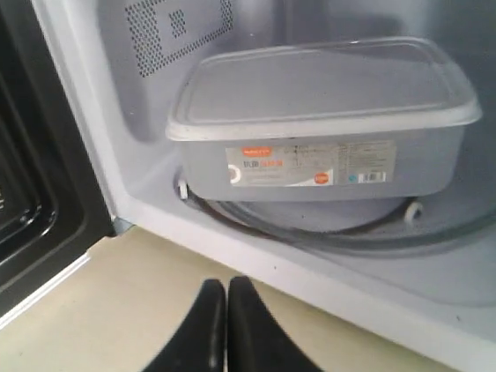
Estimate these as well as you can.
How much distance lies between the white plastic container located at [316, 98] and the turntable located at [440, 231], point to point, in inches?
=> approx. 4.4 inches
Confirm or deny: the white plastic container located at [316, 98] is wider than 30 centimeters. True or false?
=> false
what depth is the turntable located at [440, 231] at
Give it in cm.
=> approx. 26.9 centimeters
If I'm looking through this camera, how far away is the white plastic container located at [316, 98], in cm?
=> approx. 27.5 centimeters
